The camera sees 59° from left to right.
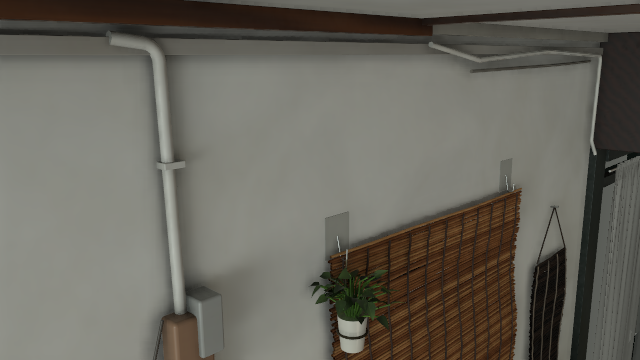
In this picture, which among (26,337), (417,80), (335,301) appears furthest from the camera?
(417,80)

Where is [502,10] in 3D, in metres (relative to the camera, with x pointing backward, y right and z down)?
(-1.139, 0.371, -0.345)

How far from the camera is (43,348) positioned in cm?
84.4

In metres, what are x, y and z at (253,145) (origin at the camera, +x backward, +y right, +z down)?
(-1.075, -0.128, -0.066)

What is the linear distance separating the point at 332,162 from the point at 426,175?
0.378m

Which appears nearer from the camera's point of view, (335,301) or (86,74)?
(86,74)

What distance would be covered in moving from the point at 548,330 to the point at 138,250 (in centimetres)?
189.6

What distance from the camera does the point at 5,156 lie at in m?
0.769

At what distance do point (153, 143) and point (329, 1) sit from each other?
1.230 ft

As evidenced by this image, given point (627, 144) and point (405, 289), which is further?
point (627, 144)

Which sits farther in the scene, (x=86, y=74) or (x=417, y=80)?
(x=417, y=80)

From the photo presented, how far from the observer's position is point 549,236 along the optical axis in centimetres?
218.6

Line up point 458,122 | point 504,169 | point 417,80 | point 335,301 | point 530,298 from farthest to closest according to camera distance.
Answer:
1. point 530,298
2. point 504,169
3. point 458,122
4. point 417,80
5. point 335,301

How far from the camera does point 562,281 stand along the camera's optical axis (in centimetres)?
228.8

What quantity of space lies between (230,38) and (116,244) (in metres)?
0.407

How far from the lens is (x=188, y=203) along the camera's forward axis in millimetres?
990

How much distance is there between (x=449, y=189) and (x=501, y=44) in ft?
1.585

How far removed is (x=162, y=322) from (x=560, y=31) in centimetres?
163.6

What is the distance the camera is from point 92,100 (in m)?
0.843

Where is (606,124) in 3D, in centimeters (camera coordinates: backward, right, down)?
(-230.1, 117.7, -22.8)

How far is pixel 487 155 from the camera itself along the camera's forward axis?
173.8 centimetres

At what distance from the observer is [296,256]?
1202 mm

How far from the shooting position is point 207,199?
1017mm
